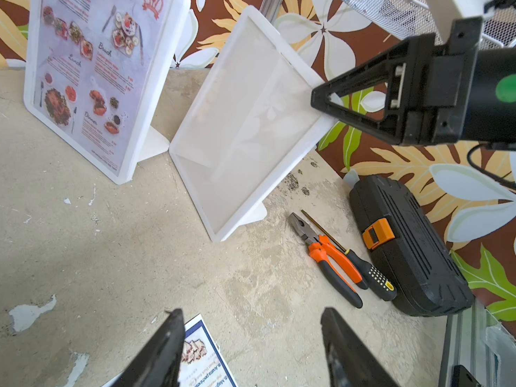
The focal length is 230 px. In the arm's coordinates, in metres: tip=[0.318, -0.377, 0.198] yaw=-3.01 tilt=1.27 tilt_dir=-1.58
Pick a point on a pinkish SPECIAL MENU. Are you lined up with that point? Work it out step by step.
Pinkish SPECIAL MENU: pixel (101, 21)
Where the gripper would land if lowered straight down: (174, 383)
Offset right in the image ≈ -0.158 m
Offset up in the image ≈ 0.243 m
Image right, in the arm's axes = (cos(yaw), sin(yaw)) = (cos(-3.01), sin(-3.01)) = (-0.991, -0.131)
Image up, in the arm's axes = (-sin(yaw), cos(yaw)) = (0.131, -0.991)
Move = offset right × image right + offset up × image up = -0.158 × (-0.991, -0.131) + 0.243 × (0.131, -0.991) = (0.188, -0.220) m
New position = tip + move = (0.318, -0.377) + (0.188, -0.220) = (0.506, -0.597) m
Distance to move = √(0.188² + (-0.220)²) = 0.289 m
Lined up (within 0.02 m)? 0.289 ≥ 0.02, so no
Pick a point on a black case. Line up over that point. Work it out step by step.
Black case: pixel (411, 258)
Where the gripper would land if lowered straight down: (174, 383)
Offset right in the image ≈ 0.326 m
Offset up in the image ≈ 0.158 m
Image right, in the arm's axes = (cos(yaw), sin(yaw)) = (cos(-3.01), sin(-3.01)) = (-0.991, -0.131)
Image up, in the arm's axes = (-sin(yaw), cos(yaw)) = (0.131, -0.991)
Move = offset right × image right + offset up × image up = 0.326 × (-0.991, -0.131) + 0.158 × (0.131, -0.991) = (-0.302, -0.199) m
New position = tip + move = (0.318, -0.377) + (-0.302, -0.199) = (0.016, -0.576) m
Distance to move = √((-0.302)² + (-0.199)²) = 0.362 m
Lined up before moving (within 0.02 m)? 0.362 ≥ 0.02, so no
